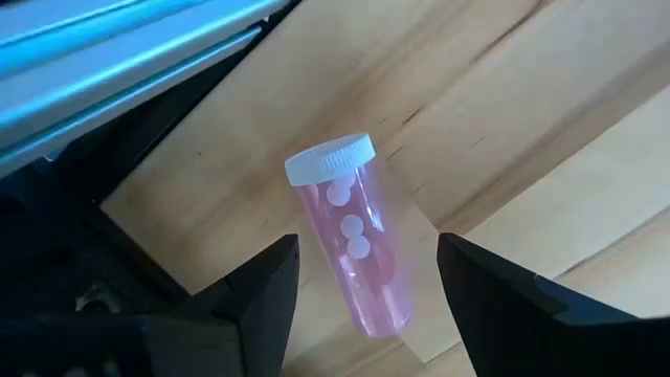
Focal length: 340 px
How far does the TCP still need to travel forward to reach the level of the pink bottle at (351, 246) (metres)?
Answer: 0.009 m ahead.
